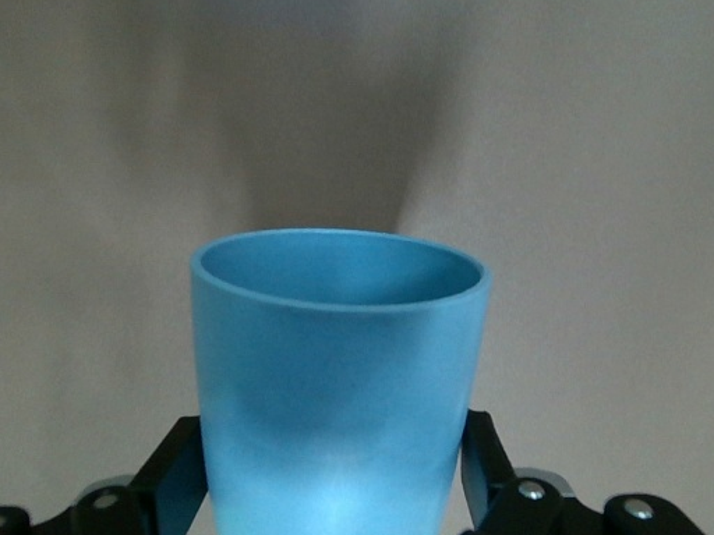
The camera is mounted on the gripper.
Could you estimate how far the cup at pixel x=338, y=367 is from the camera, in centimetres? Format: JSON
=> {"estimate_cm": 11.9}
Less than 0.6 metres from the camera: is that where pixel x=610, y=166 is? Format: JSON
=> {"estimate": true}
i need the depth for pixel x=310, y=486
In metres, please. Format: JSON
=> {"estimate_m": 0.128}
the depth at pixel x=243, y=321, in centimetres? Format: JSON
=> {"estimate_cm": 12.1}
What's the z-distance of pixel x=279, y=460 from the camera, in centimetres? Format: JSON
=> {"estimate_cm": 12.8}
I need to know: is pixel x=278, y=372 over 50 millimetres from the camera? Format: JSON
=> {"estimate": true}
